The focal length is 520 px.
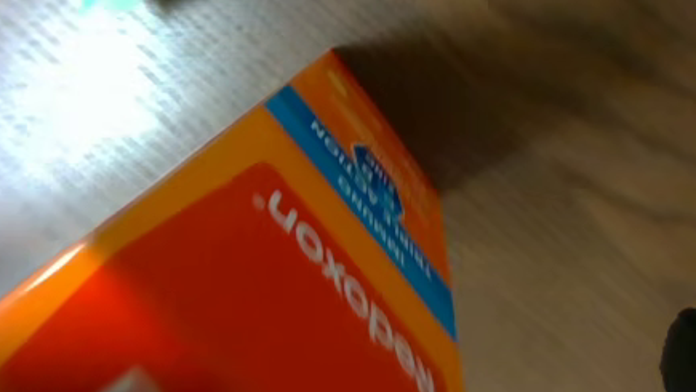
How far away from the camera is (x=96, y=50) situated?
0.188m

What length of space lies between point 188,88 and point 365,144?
0.079 metres

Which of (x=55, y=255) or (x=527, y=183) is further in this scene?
(x=55, y=255)

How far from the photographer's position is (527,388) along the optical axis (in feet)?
0.730

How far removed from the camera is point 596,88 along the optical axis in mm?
171

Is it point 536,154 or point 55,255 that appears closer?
point 536,154

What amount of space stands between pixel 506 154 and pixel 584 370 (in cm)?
10.3

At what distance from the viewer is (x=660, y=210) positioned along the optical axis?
0.185m

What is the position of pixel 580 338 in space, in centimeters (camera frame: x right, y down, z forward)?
(9.5, 5.8, 21.0)

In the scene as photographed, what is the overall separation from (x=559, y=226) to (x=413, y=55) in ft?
0.277

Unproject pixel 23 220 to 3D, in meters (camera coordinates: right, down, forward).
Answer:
(-0.132, 0.009, 0.220)

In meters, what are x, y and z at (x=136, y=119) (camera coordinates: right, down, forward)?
(-0.078, -0.029, 0.196)

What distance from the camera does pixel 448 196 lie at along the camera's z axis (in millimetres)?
193

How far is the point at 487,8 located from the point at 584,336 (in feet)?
0.449

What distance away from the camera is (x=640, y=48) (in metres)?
0.164

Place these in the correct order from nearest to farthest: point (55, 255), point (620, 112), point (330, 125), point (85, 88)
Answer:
1. point (330, 125)
2. point (620, 112)
3. point (85, 88)
4. point (55, 255)

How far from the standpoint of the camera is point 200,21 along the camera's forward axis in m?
0.179

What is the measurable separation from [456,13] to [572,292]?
11.7cm

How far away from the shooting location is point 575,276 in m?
0.199

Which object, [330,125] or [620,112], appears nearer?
[330,125]

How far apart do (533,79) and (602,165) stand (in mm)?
41

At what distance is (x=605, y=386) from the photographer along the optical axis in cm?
21.7

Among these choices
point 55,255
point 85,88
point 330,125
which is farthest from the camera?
point 55,255
